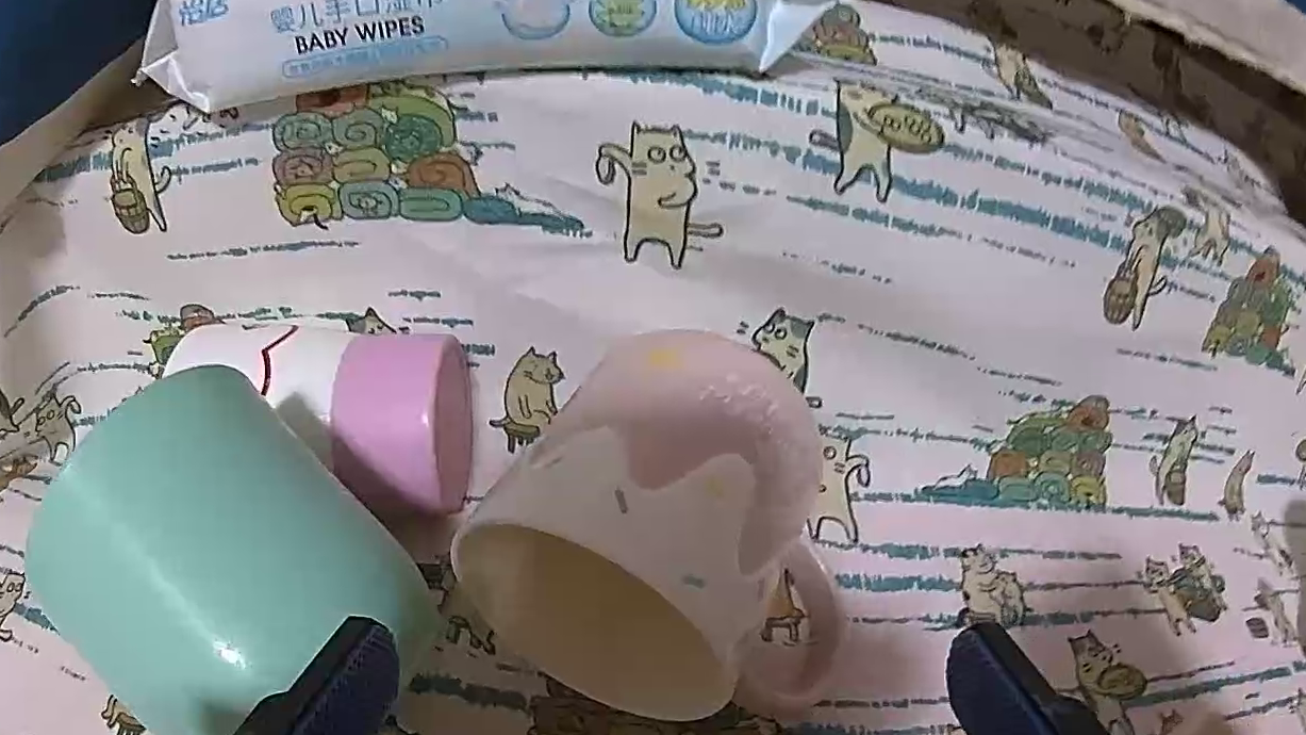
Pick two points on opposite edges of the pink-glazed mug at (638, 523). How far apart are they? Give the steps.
Real size ≈ 11.0 cm
Endpoints: (615, 345), (665, 718)
Size in the image = sqrt((665 - 615)^2 + (718 - 345)^2) = 376 px
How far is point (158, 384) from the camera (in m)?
0.12
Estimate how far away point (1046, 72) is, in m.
0.25
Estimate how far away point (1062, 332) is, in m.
0.23
